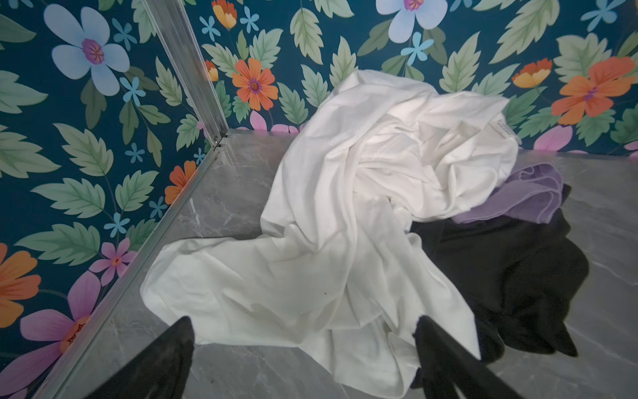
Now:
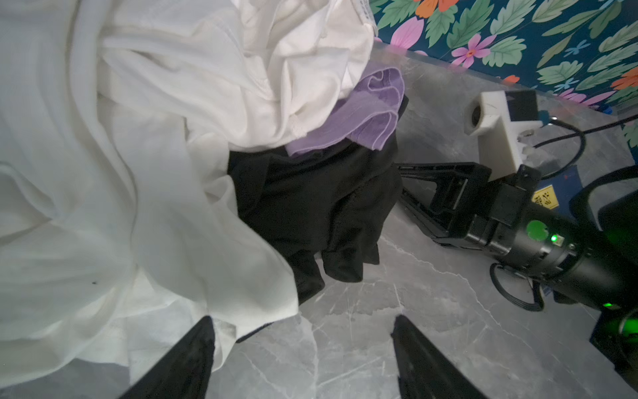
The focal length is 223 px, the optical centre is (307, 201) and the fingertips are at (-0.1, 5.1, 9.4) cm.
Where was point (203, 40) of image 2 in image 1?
[402, 159]
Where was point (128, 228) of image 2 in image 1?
[351, 260]
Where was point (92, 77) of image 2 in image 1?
[353, 180]
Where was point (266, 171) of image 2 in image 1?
[441, 233]
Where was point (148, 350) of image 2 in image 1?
[346, 361]
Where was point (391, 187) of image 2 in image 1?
[571, 258]
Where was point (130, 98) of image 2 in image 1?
[363, 189]
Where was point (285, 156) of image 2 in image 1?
[454, 223]
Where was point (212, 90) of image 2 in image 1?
[406, 183]
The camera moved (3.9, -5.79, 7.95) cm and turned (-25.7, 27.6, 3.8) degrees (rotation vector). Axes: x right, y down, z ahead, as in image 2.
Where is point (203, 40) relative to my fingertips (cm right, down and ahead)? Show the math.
In image 1: (402, 159)
Lens distortion: small
With the camera's turn undone = (402, 159) rotated by (25.7, -27.6, -3.8) degrees = (288, 41)
Disparity in x = 288 - 203 = 85 px
Pixels from centre = 288 - 307 = -19 px
Depth = (focal length · move right - pixels from centre · move ahead) / disparity = (223 · 3.9 - (-19) · 7.95) / 85 = (869.7 - (-151.05)) / 85 = 1020.75 / 85 = 12.0 cm
Right of the camera ≈ -5.6 cm
Down from the camera ≈ -8.2 cm
Offset = (right, down, depth) - fingertips = (-5.6, -8.2, 12.0) - (-0.1, 5.1, 9.4) = (-5.5, -13.3, 2.6) cm
Between the fingers? no
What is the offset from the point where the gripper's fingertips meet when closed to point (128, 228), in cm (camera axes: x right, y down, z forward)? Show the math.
In image 1: (351, 260)
Lens distortion: small
With the camera's turn undone = (351, 260) rotated by (25.7, -27.6, -3.8) degrees = (240, 157)
Disparity in x = 240 - 128 = 112 px
Pixels from centre = 240 - 307 = -67 px
Depth = (focal length · move right - pixels from centre · move ahead) / disparity = (223 · 3.9 - (-67) · 7.95) / 112 = (869.7 - (-532.65)) / 112 = 1402.35 / 112 = 12.5 cm
Right of the camera = (x - centre x) · depth / focal length = (128 - 307) · 12.5 / 223 = -10.0 cm
Down from the camera = (y - centre y) · depth / focal length = (228 - 201) · 12.5 / 223 = 1.5 cm
Offset = (right, down, depth) - fingertips = (-10.0, 1.5, 12.5) - (-0.1, 5.1, 9.4) = (-9.9, -3.6, 3.1) cm
Between the fingers? no
